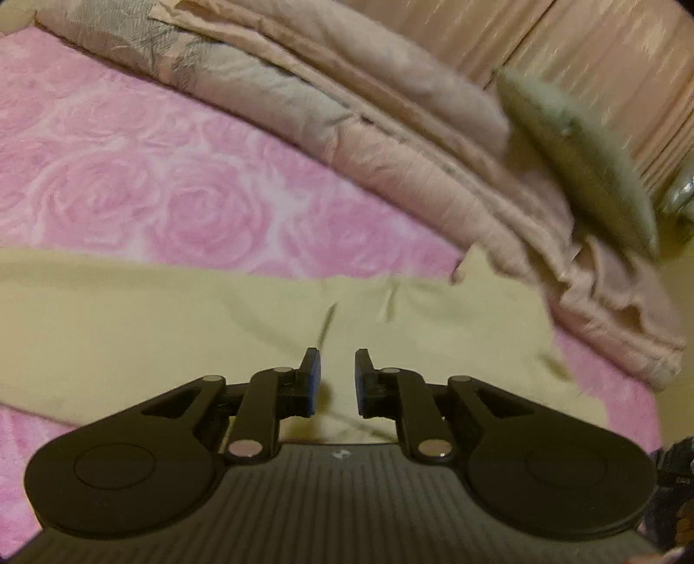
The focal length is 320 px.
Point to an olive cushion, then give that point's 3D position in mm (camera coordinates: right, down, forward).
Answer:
(577,161), at (335, -163, 342)

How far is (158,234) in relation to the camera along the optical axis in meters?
0.211

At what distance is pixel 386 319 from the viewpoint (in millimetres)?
268

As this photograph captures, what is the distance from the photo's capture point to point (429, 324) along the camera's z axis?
29.0cm

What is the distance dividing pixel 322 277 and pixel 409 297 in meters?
0.087

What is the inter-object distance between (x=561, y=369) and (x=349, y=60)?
47.1 centimetres

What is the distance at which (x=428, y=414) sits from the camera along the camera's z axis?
7.4 cm

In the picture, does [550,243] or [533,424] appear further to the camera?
[550,243]

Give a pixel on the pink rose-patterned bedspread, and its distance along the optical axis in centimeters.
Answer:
[130, 174], 23.0 centimeters

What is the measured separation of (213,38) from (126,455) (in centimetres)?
45.2

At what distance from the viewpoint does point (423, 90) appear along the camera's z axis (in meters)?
0.343

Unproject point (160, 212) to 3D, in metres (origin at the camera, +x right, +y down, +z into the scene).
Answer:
(-0.141, -0.051, 0.224)

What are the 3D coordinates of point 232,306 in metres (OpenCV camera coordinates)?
(-0.073, 0.019, 0.210)

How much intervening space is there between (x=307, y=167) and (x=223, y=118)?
12.7cm

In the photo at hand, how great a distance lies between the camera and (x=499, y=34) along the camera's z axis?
39.01 inches

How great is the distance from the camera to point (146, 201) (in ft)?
0.731

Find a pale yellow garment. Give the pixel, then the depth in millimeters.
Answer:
[217,313], 201 millimeters

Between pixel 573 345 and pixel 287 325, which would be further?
pixel 573 345

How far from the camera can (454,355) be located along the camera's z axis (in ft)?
0.918
